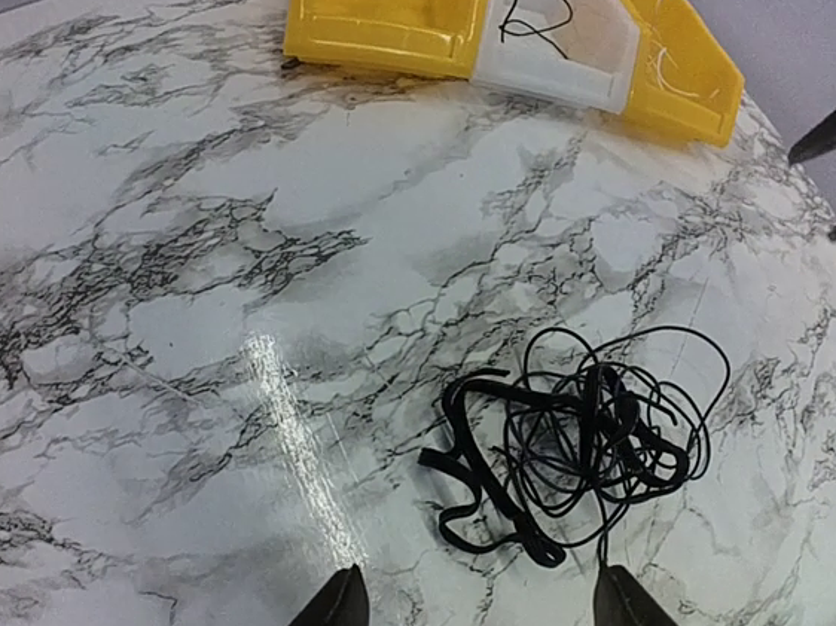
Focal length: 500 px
Operator: left/right distance from the fingertips to the translucent white bin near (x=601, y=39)
[cm] A rough figure will do. Number only. Positive means right.
Robot: +9
Operator: Up or down, going by the wrist camera, to point the end effector at the translucent white bin?
Robot: up
Operator: What's the remaining forward stroke to the translucent white bin, in cm? A rough figure will do. Number only.
Robot: 33
